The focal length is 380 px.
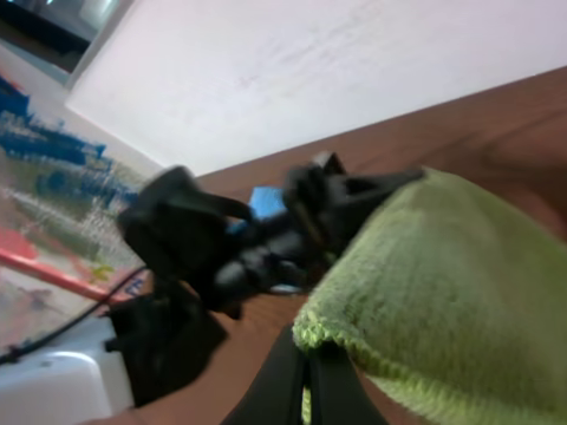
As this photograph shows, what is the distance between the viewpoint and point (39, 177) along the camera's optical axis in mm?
1075

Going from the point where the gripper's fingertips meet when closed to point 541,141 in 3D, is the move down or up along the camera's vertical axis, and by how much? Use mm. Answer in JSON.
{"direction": "up", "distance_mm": 109}

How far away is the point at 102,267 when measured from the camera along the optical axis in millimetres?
1169

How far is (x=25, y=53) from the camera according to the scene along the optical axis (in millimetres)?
1042

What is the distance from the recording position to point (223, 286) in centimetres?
30.2

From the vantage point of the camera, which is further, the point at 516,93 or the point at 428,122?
the point at 428,122

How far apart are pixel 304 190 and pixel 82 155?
1051 mm

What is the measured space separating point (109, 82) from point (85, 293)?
0.60m

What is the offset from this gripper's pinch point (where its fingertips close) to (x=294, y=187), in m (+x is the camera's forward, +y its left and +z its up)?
(0.190, -0.004, 0.053)

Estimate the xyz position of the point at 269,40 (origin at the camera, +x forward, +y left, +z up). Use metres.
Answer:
(0.599, 0.020, 0.269)

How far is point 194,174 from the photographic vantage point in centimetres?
118.7

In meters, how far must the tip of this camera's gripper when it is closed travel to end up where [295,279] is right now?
0.20

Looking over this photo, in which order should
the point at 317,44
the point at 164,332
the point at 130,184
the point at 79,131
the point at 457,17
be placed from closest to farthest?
the point at 164,332
the point at 457,17
the point at 317,44
the point at 79,131
the point at 130,184

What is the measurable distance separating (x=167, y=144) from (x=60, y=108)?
316 mm

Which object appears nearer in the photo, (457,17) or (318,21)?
(457,17)

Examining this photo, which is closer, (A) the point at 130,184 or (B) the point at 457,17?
(B) the point at 457,17

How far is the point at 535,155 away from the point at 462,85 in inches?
6.62

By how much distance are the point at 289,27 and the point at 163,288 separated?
0.44 m

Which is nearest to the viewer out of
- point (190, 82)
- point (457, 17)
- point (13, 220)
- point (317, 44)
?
point (457, 17)

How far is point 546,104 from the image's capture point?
39.9cm

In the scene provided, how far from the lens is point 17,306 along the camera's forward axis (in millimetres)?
1044

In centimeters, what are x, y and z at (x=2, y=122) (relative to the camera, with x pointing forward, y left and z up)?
(102.4, 72.5, 23.4)

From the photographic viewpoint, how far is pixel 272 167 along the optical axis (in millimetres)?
796

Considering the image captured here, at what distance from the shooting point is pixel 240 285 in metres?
0.30

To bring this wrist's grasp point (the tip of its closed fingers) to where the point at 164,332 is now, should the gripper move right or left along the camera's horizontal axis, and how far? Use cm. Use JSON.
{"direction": "left", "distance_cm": 9.0}

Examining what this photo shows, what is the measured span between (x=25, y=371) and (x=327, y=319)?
24.8cm

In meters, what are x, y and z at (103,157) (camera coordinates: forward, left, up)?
(1.172, 0.537, 0.165)
